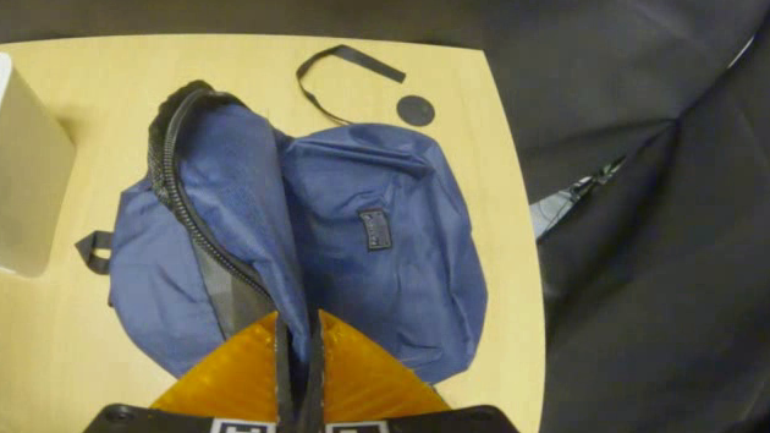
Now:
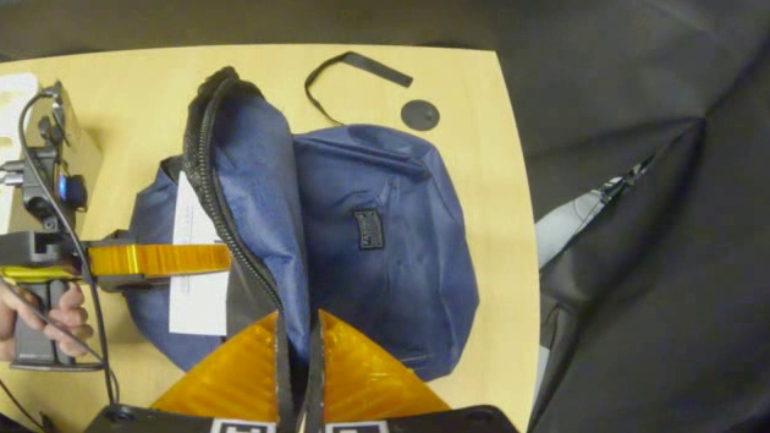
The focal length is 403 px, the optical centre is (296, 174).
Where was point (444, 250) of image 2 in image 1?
[452, 247]
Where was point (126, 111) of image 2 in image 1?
[100, 102]
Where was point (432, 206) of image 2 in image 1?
[437, 203]
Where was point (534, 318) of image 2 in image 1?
[539, 313]
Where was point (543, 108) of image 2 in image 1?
[524, 108]
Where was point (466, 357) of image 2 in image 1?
[480, 353]
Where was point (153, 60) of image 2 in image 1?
[130, 48]
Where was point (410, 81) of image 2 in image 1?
[402, 76]
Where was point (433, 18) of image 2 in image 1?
[428, 15]
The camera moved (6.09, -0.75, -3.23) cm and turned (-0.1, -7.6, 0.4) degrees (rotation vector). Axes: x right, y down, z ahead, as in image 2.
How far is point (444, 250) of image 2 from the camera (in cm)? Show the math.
Match in image 1: (452, 247)
Lens distortion: too large to triangulate
Estimated depth ≈ 39.9 cm
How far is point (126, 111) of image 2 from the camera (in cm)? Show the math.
Match in image 1: (100, 102)
Lens distortion: too large to triangulate
Estimated depth ≈ 63.9 cm
